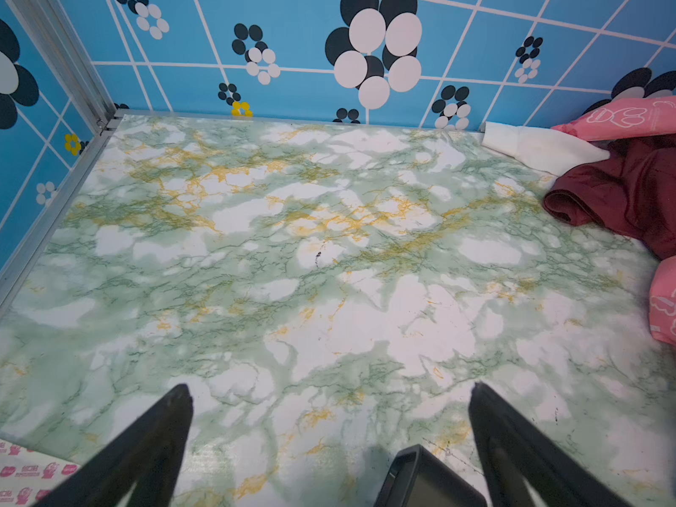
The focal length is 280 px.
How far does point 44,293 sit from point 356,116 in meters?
0.499

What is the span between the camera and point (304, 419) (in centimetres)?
26.6

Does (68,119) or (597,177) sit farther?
(597,177)

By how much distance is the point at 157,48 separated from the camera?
16.02 inches

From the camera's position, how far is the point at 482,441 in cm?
9.0

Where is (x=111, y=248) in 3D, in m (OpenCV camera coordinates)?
(-0.268, -0.006, 0.323)

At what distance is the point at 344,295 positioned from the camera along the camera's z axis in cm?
33.1

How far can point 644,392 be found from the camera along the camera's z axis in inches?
12.51

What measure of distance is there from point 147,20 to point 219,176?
0.233 m

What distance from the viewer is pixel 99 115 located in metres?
0.451

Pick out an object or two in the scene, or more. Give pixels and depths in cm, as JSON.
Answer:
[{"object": "pink-printed packet", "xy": [16, 469], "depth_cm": 22.1}]

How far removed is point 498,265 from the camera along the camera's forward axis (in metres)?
0.378

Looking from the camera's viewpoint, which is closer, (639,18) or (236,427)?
(236,427)

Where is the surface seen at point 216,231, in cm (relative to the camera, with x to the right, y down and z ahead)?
(-15.5, -2.7, 35.2)

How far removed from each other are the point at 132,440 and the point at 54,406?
0.274 meters

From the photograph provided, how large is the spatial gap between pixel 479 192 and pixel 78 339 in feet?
1.737

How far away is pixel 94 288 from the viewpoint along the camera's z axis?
0.978 feet

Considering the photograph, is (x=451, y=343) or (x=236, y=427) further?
(x=451, y=343)
